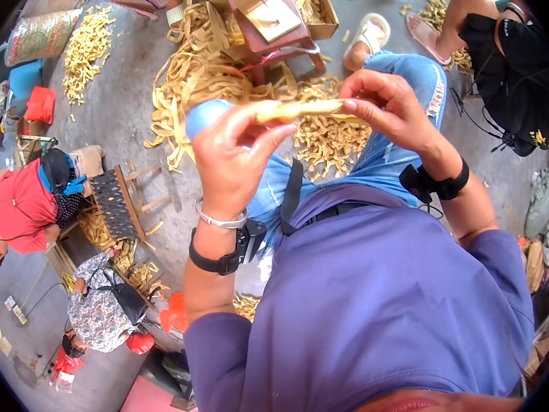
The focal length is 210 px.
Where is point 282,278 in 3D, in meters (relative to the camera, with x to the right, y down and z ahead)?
(0.009, 0.075, 0.208)

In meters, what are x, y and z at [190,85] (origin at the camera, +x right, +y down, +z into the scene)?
(-0.312, -0.450, 0.649)

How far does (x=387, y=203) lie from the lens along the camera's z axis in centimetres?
33.5

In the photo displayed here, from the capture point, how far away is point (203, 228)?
21.9 centimetres

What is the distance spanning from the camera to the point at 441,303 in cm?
13.3

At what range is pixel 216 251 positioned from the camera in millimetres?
234

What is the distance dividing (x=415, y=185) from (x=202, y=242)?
11.62 inches

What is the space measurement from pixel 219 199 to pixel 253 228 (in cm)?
10.8

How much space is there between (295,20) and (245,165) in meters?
0.313

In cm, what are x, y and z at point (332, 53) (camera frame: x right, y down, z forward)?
(22.8, -58.8, 63.9)

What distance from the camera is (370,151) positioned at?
40.2cm

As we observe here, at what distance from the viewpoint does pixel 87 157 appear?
0.765 m

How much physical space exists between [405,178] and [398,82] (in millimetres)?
151

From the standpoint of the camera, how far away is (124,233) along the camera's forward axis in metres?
0.763

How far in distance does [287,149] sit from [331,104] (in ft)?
2.001

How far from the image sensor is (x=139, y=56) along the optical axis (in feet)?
2.314

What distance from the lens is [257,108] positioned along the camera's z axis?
0.168 metres

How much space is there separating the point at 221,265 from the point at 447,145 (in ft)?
1.039
